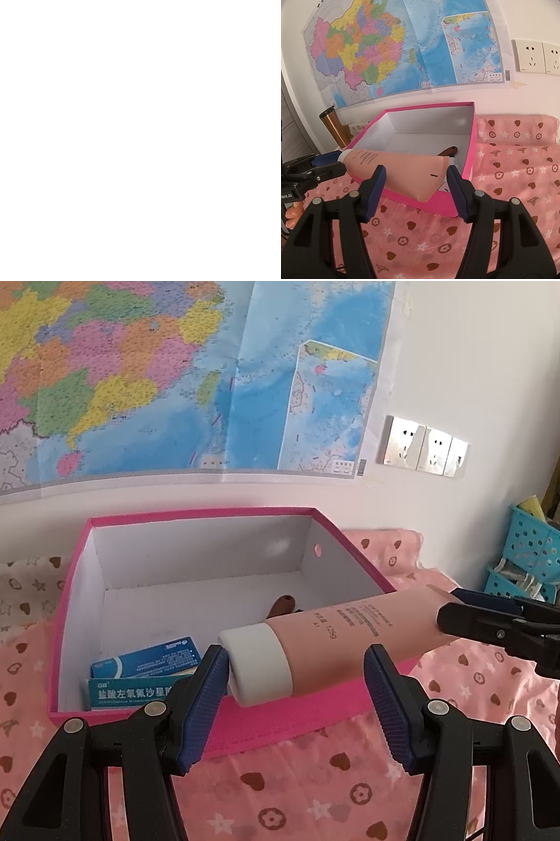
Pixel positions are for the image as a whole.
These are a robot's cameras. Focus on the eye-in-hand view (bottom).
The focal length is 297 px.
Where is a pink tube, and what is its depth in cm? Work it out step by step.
Location: (355, 631)
Edges: (335, 605), (351, 680)
Size in pixels = sqrt((351 - 335)^2 + (680 - 605)^2) = 77 px
True size: about 3.8 cm
Distance = focal length * true size / size in pixels = 297 * 3.8 / 77 = 14.7 cm
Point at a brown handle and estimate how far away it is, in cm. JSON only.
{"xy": [285, 605], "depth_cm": 35.8}
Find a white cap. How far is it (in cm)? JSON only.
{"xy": [256, 664], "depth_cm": 11.6}
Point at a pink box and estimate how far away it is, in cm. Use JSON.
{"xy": [296, 723], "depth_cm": 21.8}
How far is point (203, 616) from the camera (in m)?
0.339
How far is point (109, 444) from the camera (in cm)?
26.8
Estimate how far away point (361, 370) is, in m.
0.343
